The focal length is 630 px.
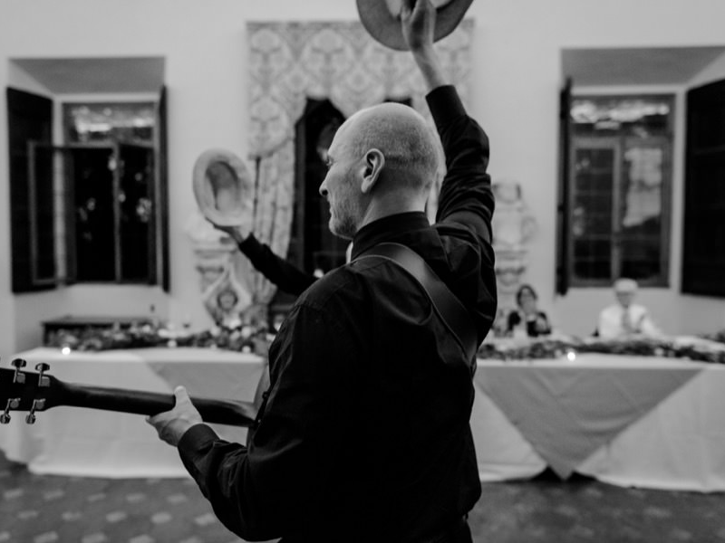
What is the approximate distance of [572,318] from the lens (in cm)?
735

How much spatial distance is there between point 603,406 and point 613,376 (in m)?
0.19

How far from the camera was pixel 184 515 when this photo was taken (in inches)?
132

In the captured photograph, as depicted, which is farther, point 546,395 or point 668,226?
point 668,226

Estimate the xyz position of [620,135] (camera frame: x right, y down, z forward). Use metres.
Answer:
(3.04, -1.61, 7.48)

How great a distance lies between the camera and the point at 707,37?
6460mm

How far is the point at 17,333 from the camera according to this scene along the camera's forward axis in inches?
266

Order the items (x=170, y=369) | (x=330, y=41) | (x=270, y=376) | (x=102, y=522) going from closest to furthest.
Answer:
(x=270, y=376), (x=102, y=522), (x=170, y=369), (x=330, y=41)

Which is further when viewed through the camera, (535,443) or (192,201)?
(192,201)

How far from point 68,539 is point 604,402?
3029 mm

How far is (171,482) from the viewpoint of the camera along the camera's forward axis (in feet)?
12.6

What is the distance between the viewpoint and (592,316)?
7.38 m

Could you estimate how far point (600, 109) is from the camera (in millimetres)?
7529

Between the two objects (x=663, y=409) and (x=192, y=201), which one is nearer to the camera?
(x=663, y=409)

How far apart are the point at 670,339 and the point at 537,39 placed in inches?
145

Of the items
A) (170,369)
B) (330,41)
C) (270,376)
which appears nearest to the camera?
(270,376)

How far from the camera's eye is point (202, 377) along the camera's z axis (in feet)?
12.8

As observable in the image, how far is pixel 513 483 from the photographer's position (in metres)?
3.84

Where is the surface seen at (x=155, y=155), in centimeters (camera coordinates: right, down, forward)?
(-245, -138, 736)

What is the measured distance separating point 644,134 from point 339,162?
7.36m

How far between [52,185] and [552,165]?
5635mm

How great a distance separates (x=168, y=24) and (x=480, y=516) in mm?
5742

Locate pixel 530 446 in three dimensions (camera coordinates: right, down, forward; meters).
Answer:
(1.02, 1.06, 3.83)
